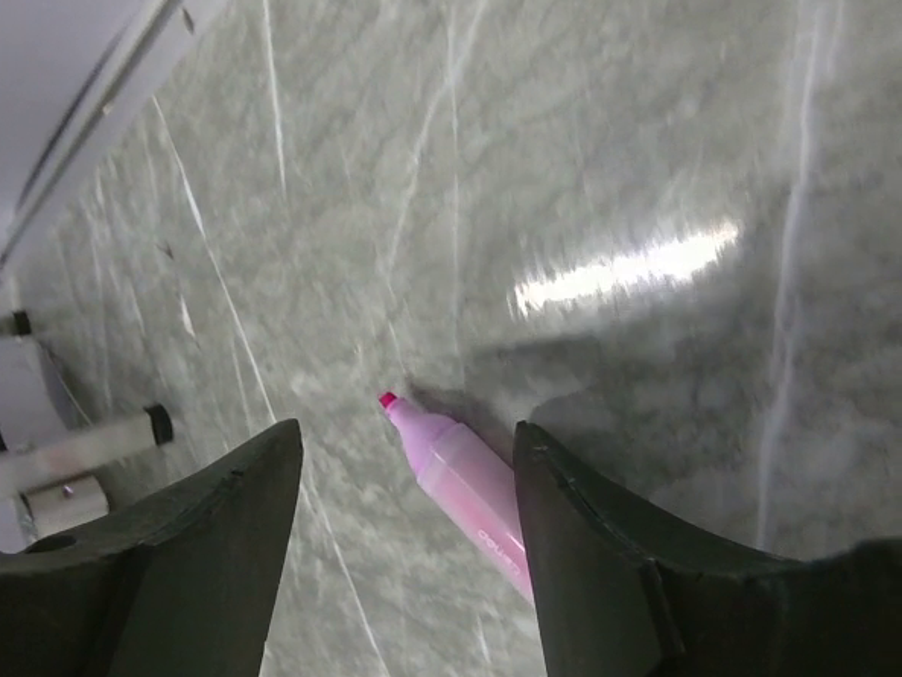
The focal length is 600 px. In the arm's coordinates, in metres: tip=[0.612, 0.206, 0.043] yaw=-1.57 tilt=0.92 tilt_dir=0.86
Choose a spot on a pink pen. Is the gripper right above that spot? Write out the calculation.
Pink pen: pixel (467, 479)
Where the gripper would land: (442, 419)
Offset right in the picture ≈ 0.012 m
Offset up in the picture ≈ -0.012 m
Picture right, in the arm's axes = (cos(yaw), sin(yaw)) = (cos(-1.57), sin(-1.57)) = (0.001, -1.000)
Picture up, in the arm's axes = (-sin(yaw), cos(yaw)) = (1.000, 0.001)
Move = offset right × picture right + offset up × picture up = 0.012 × (0.001, -1.000) + (-0.012) × (1.000, 0.001) = (-0.012, -0.012) m
New position = tip + move = (0.612, 0.206) + (-0.012, -0.012) = (0.600, 0.194) m
Distance to move = √((-0.012)² + (-0.012)²) = 0.017 m
Lined up (within 0.02 m)? 0.017 < 0.02, so yes
